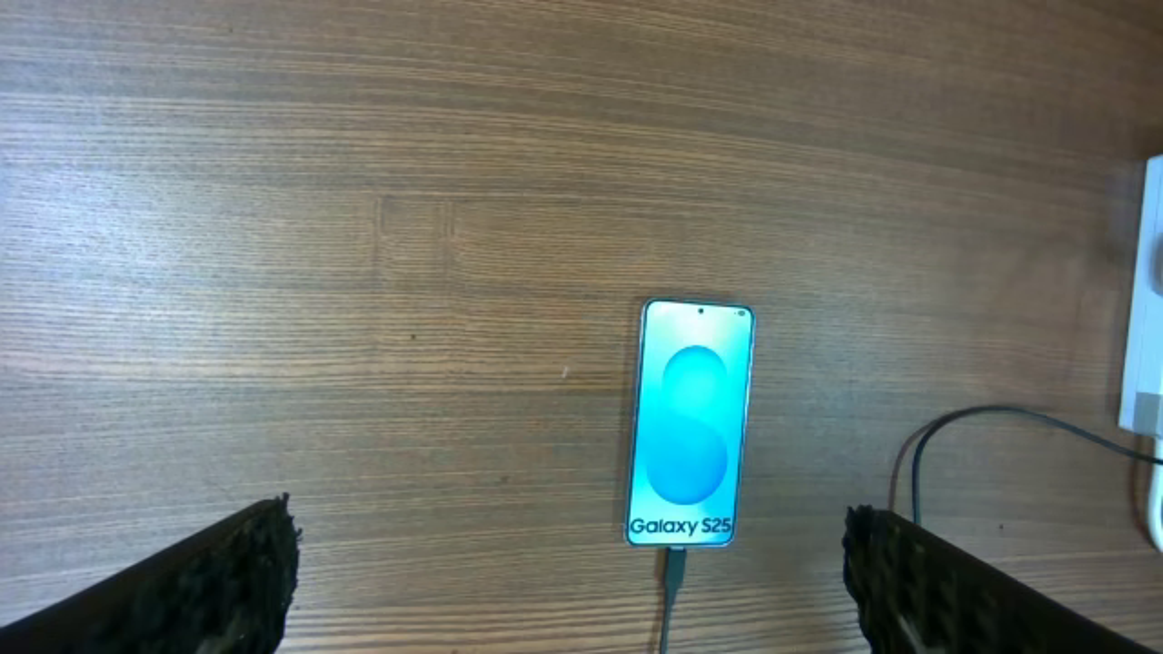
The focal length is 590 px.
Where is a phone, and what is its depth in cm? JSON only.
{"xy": [696, 344], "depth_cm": 34.7}
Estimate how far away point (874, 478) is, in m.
0.391
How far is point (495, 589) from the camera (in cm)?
33.5
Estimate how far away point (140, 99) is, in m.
0.282
